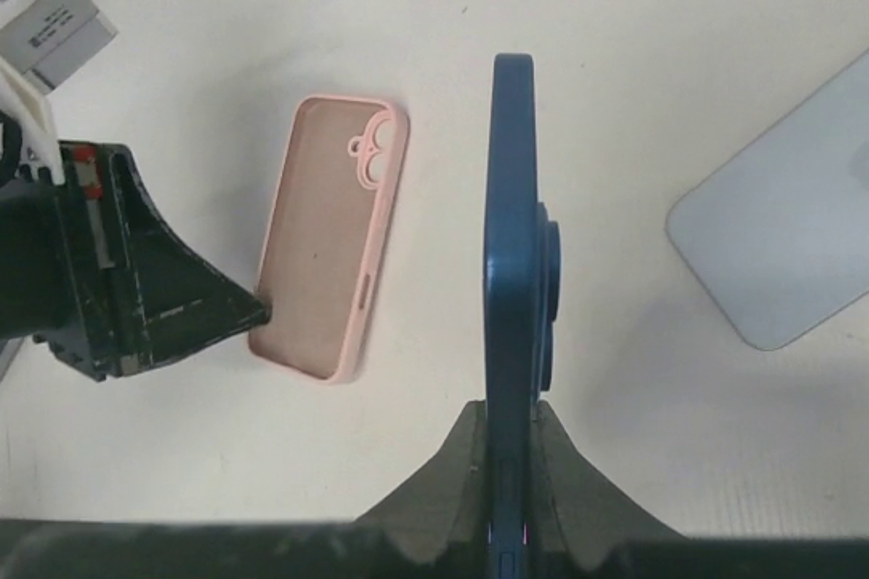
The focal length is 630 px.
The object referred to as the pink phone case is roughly 5.9 inches long.
